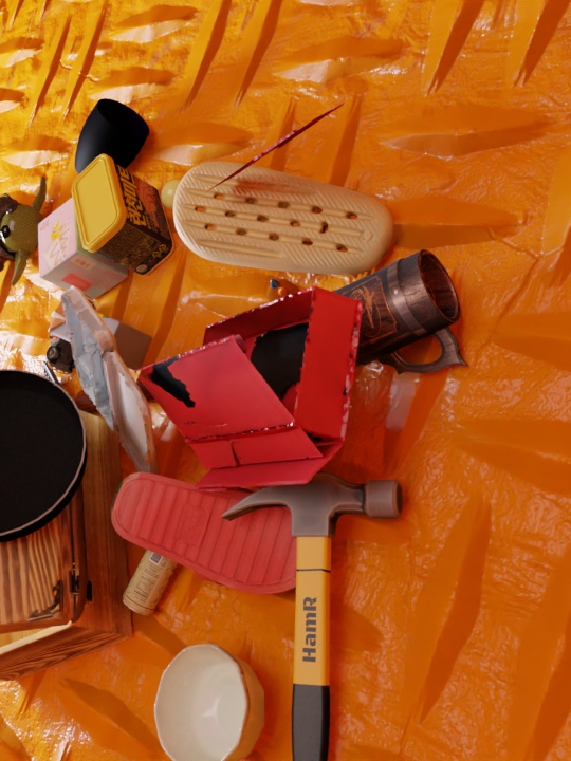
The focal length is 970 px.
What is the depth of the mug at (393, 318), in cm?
91.7
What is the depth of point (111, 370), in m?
1.07
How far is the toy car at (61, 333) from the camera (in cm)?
131.7
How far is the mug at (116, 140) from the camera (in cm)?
136.8
